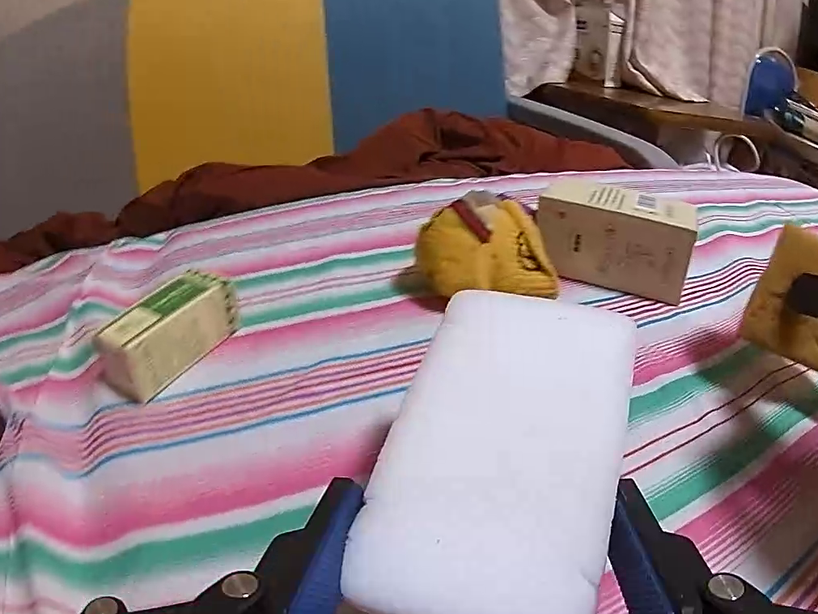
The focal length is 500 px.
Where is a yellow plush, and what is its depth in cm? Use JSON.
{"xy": [513, 262], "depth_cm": 25.7}
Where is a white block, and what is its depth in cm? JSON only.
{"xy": [481, 530], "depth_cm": 9.9}
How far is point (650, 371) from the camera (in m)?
0.231
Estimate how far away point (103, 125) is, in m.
0.624
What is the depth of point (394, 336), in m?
0.241
